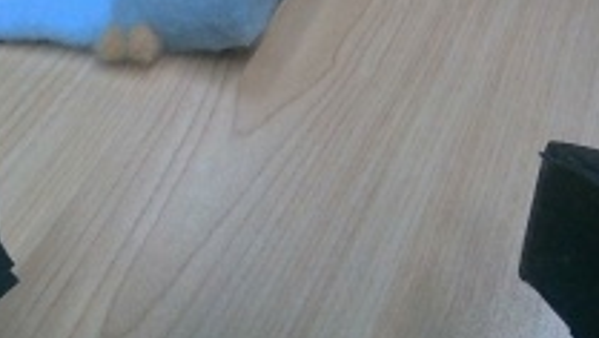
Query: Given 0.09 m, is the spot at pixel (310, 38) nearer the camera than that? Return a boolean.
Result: False
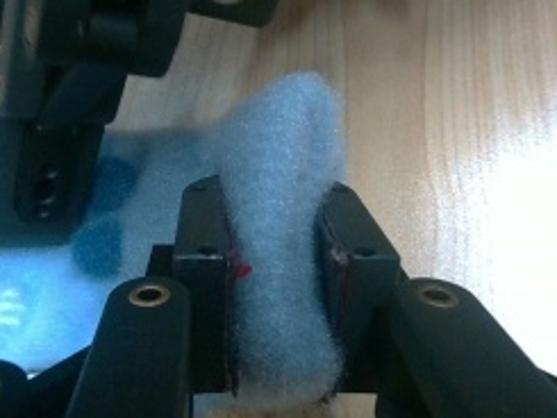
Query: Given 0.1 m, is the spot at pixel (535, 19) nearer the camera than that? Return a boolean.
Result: False
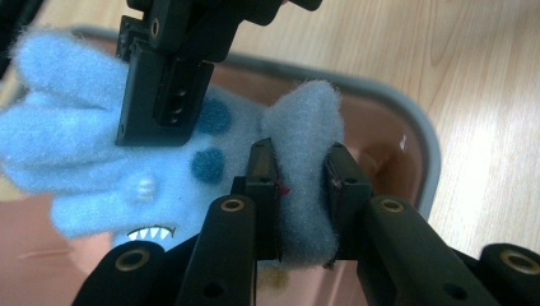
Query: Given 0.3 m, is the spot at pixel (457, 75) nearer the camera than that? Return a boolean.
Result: True
